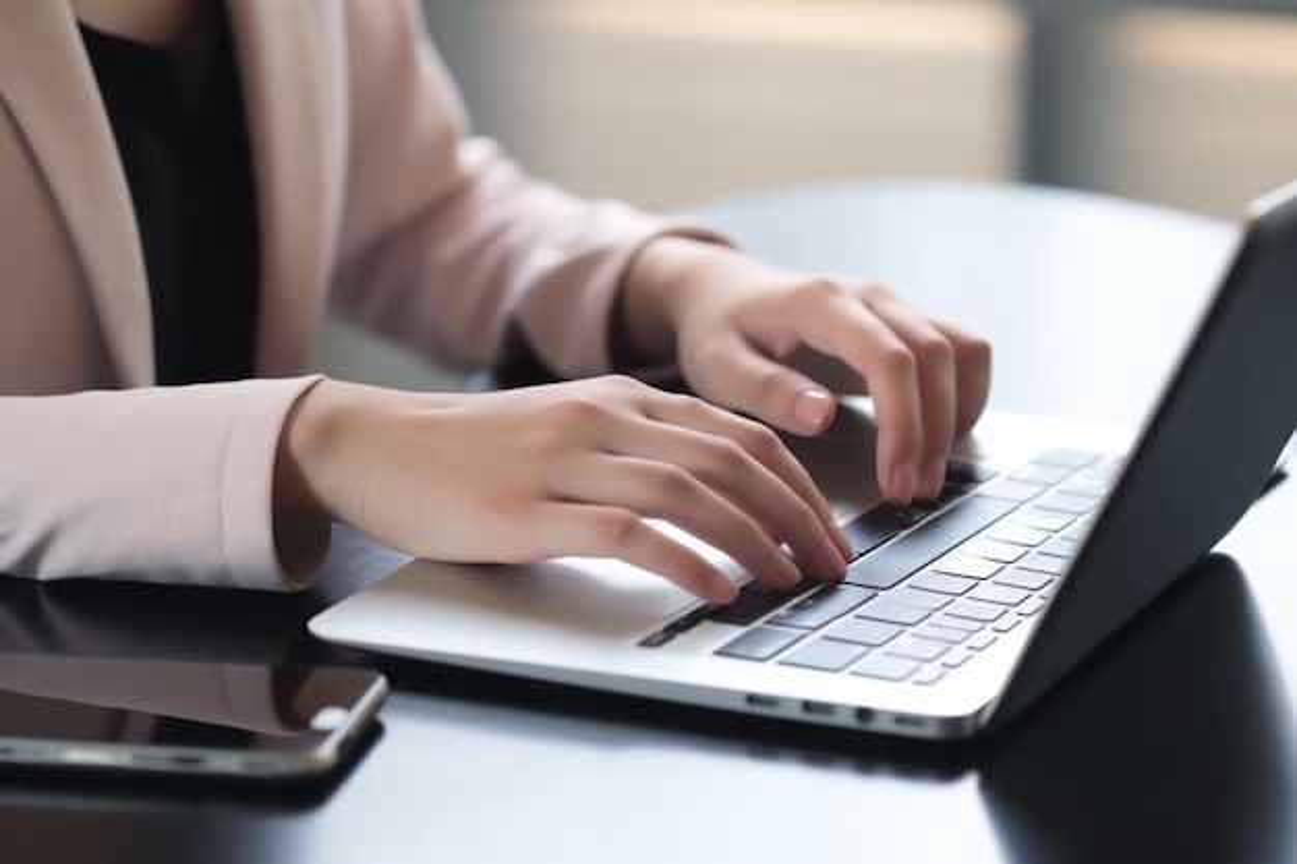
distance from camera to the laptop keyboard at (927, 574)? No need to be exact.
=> 110 cm
